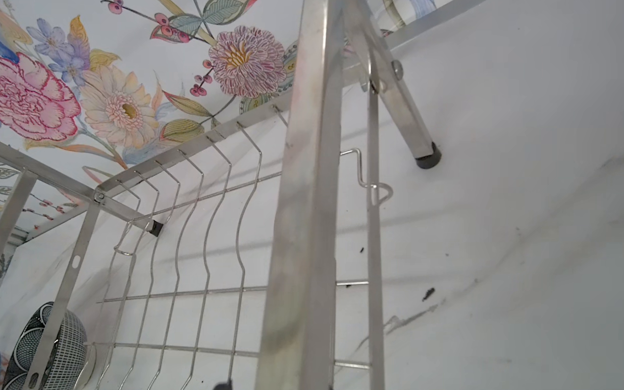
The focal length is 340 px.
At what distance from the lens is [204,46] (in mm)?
368

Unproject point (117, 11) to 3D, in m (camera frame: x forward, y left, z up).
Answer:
(0.334, 0.202, 0.177)

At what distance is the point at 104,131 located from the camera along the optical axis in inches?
18.34

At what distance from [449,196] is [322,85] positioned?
0.506 feet

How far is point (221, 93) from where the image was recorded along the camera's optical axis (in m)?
0.415

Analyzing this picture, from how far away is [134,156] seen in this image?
50.7 cm

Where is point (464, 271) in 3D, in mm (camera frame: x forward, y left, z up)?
(207, -85, -41)

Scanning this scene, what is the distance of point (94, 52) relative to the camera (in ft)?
1.207

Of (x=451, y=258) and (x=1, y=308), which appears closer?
(x=451, y=258)

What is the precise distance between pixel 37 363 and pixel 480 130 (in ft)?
1.247

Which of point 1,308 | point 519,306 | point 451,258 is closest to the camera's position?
point 519,306

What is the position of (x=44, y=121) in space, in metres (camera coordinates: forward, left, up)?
(0.449, 0.388, 0.100)

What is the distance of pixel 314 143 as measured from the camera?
0.095m

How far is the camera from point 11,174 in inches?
21.54

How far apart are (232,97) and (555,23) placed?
309 mm

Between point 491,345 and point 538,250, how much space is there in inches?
2.06

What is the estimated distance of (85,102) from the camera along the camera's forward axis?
423 millimetres

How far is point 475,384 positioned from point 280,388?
15.3 centimetres

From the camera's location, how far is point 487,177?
0.224 metres

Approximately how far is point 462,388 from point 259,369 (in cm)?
15.3

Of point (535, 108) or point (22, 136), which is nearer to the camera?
point (535, 108)

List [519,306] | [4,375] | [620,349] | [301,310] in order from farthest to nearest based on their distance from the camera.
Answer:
[4,375] → [519,306] → [620,349] → [301,310]

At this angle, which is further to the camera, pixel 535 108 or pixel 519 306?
pixel 535 108
